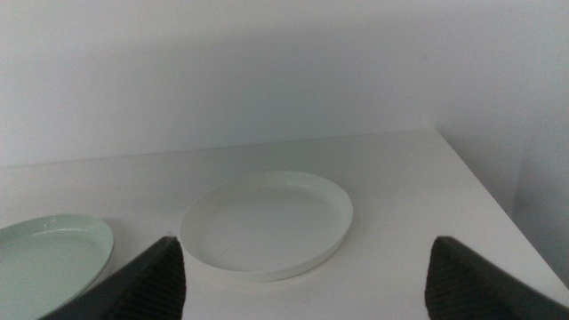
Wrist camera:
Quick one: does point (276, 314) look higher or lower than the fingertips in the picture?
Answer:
lower
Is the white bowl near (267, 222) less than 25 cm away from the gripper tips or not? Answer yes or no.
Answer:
no
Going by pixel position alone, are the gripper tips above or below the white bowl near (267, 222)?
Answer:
below
